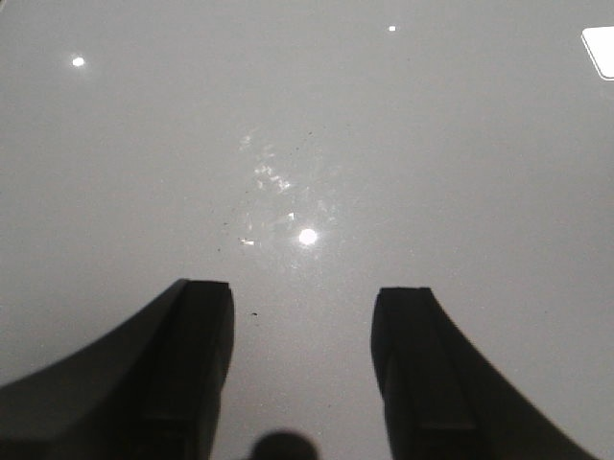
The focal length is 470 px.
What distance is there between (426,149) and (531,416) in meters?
0.289

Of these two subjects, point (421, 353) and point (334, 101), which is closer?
point (421, 353)

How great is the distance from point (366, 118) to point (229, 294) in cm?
28.4

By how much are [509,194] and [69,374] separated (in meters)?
0.303

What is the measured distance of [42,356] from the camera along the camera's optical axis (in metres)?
0.283

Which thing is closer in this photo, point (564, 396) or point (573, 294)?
point (564, 396)

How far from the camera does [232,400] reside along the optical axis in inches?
10.21

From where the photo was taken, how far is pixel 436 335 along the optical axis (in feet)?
0.311

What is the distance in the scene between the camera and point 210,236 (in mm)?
321

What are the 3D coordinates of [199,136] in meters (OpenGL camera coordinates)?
(-0.087, 0.058, -0.377)

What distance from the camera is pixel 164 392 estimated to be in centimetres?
8.0

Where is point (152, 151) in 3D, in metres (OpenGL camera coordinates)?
(-0.123, 0.045, -0.372)

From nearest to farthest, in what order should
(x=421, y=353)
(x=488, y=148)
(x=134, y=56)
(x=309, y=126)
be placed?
(x=421, y=353)
(x=488, y=148)
(x=309, y=126)
(x=134, y=56)

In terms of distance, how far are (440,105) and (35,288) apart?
1.046 ft

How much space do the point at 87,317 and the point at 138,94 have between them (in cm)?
20.5

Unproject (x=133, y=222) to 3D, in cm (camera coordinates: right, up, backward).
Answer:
(-12.3, -1.0, -33.4)

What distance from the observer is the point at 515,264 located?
0.290 metres

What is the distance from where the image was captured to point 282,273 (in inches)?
11.78

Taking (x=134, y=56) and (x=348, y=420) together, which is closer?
(x=348, y=420)

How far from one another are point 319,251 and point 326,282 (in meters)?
0.022

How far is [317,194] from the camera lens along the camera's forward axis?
13.10 inches

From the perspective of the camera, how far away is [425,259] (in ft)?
0.973

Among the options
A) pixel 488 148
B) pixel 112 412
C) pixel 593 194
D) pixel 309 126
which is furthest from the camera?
pixel 309 126
